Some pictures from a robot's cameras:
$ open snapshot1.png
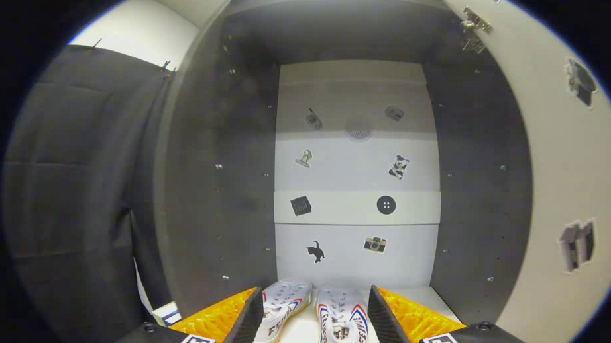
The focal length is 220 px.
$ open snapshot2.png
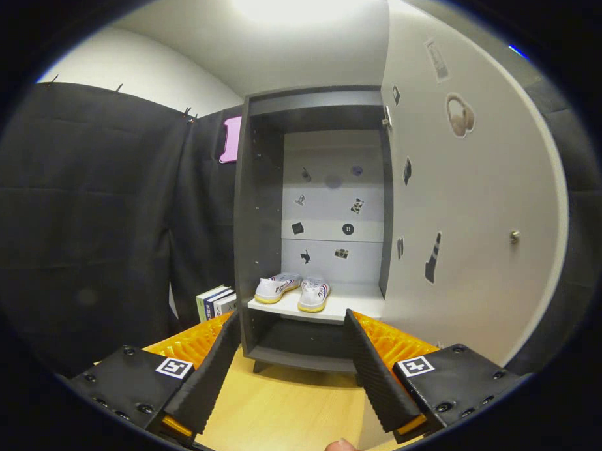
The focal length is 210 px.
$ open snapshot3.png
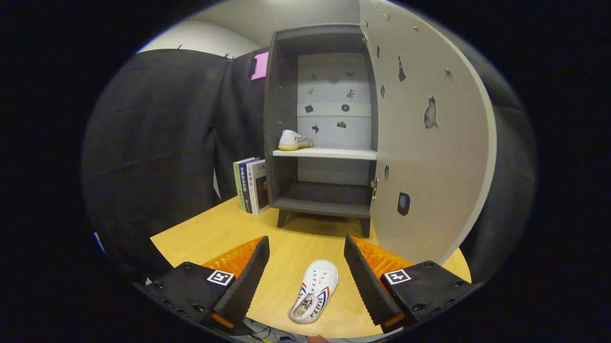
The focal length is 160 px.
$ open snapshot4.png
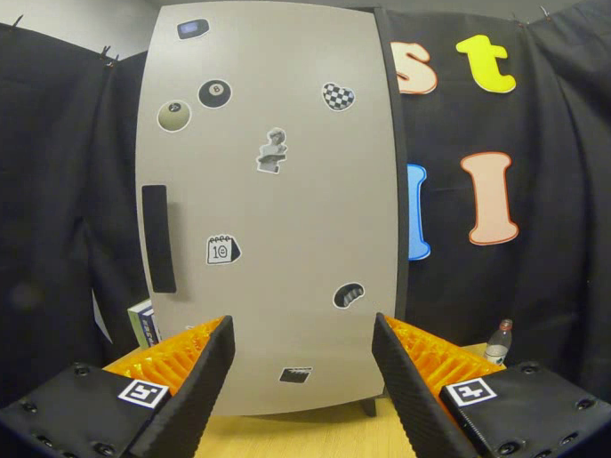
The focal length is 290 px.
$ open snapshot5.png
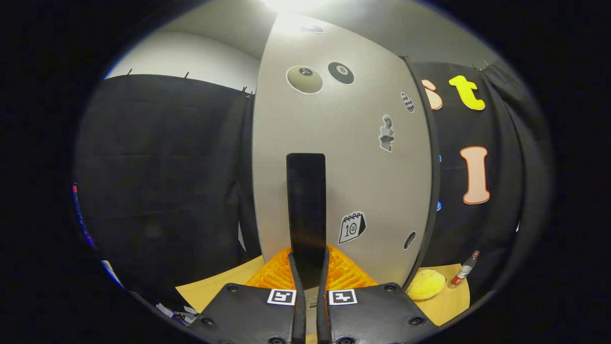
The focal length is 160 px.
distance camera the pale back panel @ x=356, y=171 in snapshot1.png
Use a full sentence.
The pale back panel @ x=356, y=171 in snapshot1.png sits 0.425 m from the camera.

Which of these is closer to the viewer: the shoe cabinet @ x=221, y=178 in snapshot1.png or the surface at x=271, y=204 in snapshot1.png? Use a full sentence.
Of the two, the shoe cabinet @ x=221, y=178 in snapshot1.png and the surface at x=271, y=204 in snapshot1.png, the one nearest the camera is the shoe cabinet @ x=221, y=178 in snapshot1.png.

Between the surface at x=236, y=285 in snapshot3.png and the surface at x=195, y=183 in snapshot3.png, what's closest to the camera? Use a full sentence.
The surface at x=236, y=285 in snapshot3.png and the surface at x=195, y=183 in snapshot3.png differ in depth, and the closer of them is the surface at x=236, y=285 in snapshot3.png.

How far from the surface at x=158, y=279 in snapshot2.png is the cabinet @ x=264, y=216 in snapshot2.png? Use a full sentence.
The distance from the cabinet @ x=264, y=216 in snapshot2.png to the surface at x=158, y=279 in snapshot2.png is 0.733 m.

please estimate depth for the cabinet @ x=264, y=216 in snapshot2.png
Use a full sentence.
From where the picture was taken, the cabinet @ x=264, y=216 in snapshot2.png is about 0.600 m away.

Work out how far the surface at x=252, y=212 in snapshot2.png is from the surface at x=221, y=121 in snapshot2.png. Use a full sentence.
The Euclidean distance from the surface at x=252, y=212 in snapshot2.png to the surface at x=221, y=121 in snapshot2.png measures 0.730 m.

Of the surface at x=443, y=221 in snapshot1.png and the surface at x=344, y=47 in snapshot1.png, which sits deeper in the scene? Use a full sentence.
Between the surface at x=443, y=221 in snapshot1.png and the surface at x=344, y=47 in snapshot1.png, the one lying at greater depth is the surface at x=344, y=47 in snapshot1.png.

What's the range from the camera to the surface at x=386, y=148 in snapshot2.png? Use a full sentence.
The distance between the camera and the surface at x=386, y=148 in snapshot2.png comes out to 0.589 m.

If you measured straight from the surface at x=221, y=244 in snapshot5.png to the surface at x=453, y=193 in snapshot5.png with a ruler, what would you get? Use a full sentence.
The Euclidean distance from the surface at x=221, y=244 in snapshot5.png to the surface at x=453, y=193 in snapshot5.png measures 1.255 m.

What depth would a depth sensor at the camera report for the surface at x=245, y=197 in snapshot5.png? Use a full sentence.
From the look of it, the surface at x=245, y=197 in snapshot5.png is 0.869 m from the camera.

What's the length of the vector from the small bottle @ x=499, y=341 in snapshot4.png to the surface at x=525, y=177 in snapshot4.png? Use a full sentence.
The small bottle @ x=499, y=341 in snapshot4.png and the surface at x=525, y=177 in snapshot4.png sit about 0.566 m from each other.

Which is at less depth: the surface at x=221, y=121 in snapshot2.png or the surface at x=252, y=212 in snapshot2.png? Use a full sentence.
In the depth comparison of the surface at x=221, y=121 in snapshot2.png and the surface at x=252, y=212 in snapshot2.png, the closer one is the surface at x=252, y=212 in snapshot2.png.

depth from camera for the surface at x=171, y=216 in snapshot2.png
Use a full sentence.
The camera sees the surface at x=171, y=216 in snapshot2.png at a depth of 0.959 m.

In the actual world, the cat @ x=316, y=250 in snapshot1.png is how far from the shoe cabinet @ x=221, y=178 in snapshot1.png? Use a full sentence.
The vector from the cat @ x=316, y=250 in snapshot1.png to the shoe cabinet @ x=221, y=178 in snapshot1.png has a length of 0.261 m.

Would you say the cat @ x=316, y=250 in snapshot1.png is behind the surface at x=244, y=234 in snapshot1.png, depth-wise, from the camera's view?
Yes.

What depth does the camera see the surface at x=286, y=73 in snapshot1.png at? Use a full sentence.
Relative to the camera, the surface at x=286, y=73 in snapshot1.png sits at a depth of 0.511 m.

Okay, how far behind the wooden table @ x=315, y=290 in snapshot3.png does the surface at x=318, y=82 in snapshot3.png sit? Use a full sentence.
Relative to the camera, the surface at x=318, y=82 in snapshot3.png is deeper than the wooden table @ x=315, y=290 in snapshot3.png by 0.379 m.

